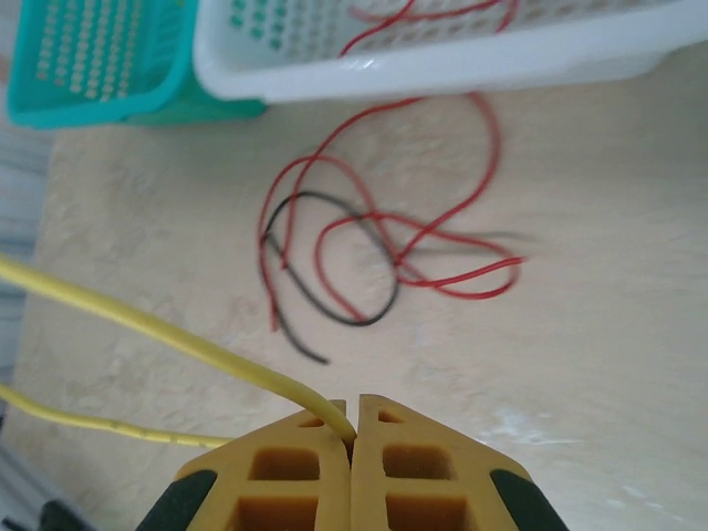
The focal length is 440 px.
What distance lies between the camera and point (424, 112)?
0.936 ft

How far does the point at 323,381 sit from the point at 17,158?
1.890ft

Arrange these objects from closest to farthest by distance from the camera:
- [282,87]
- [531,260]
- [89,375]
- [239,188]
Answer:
[282,87]
[531,260]
[239,188]
[89,375]

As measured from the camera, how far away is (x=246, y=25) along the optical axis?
26.1 cm

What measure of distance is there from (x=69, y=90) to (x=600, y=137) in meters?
0.458

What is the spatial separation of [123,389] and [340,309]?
0.891 feet

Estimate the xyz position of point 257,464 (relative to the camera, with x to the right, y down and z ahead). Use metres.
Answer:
(-0.015, 0.032, 0.069)

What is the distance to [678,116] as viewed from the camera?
0.692ft

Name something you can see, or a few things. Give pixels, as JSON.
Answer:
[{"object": "yellow cable", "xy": [166, 332]}]

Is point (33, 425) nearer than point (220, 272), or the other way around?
point (220, 272)

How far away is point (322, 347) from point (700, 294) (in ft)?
0.714

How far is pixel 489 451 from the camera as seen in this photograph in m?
0.069

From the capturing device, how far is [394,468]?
7.3 centimetres

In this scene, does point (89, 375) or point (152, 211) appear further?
point (89, 375)

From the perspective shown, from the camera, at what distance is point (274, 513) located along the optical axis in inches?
2.39

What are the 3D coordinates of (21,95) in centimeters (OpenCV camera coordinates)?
(-29.8, -15.1, 39.1)

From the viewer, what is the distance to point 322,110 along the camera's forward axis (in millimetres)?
331

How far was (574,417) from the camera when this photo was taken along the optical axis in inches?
8.74
